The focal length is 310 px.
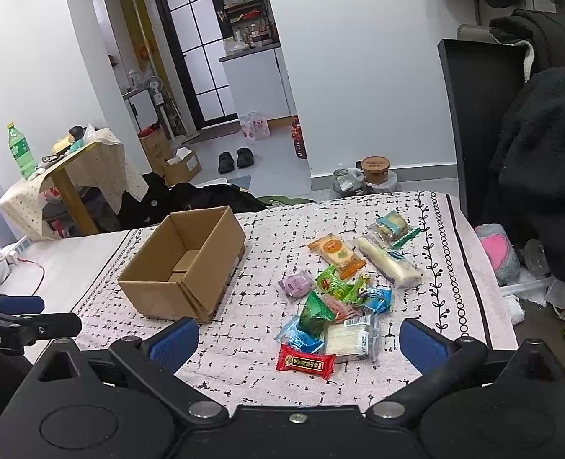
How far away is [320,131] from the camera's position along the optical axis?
59.91 inches

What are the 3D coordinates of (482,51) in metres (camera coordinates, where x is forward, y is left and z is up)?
(0.381, -0.328, 0.305)

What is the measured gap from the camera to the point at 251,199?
4.924 feet

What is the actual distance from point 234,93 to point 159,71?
111.6 cm

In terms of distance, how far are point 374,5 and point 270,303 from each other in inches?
51.69

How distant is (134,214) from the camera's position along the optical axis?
160.9 centimetres

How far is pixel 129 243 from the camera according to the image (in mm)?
775

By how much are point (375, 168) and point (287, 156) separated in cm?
85.1

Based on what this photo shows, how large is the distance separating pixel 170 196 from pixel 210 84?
195.0 centimetres

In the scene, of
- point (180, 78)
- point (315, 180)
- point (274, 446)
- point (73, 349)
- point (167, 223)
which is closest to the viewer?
point (274, 446)

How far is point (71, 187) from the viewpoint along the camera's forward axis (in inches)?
43.22

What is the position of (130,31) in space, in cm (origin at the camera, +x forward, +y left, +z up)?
(265.5, 170.0, 220.3)

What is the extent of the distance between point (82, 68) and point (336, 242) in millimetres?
1861

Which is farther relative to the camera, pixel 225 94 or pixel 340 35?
pixel 225 94

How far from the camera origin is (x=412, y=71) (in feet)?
4.006

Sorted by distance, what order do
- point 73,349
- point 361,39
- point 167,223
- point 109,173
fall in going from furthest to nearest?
1. point 109,173
2. point 361,39
3. point 167,223
4. point 73,349

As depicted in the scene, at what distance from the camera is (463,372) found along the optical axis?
2.60 inches

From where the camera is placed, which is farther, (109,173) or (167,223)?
(109,173)

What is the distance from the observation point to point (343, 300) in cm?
44.1

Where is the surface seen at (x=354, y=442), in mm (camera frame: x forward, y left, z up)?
(46, -13, -38)

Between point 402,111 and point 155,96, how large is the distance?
2593mm

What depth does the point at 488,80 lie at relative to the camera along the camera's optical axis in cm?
39.5

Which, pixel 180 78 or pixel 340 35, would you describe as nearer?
pixel 340 35
